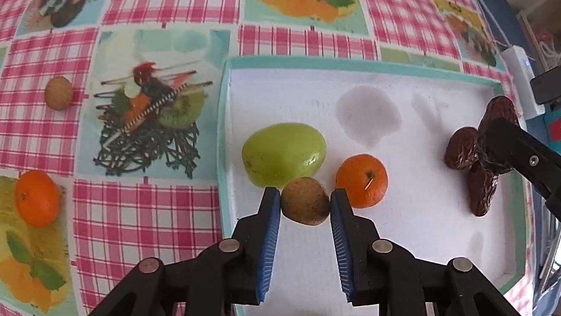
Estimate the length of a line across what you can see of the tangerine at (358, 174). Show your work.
True span: about 3.5 cm
Edge pixels: (345, 159), (380, 200)
Apparent span = sqrt((380 - 345)^2 + (200 - 159)^2) = 54 px
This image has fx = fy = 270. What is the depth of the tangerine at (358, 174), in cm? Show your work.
Distance from the camera = focal length * true span / apparent span = 270 * 3.5 / 54 = 17.5 cm
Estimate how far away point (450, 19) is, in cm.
29.6
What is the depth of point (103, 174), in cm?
14.2
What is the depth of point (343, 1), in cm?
23.7
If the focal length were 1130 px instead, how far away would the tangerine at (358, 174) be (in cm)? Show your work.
Distance from the camera = focal length * true span / apparent span = 1130 * 3.5 / 54 = 73.2 cm
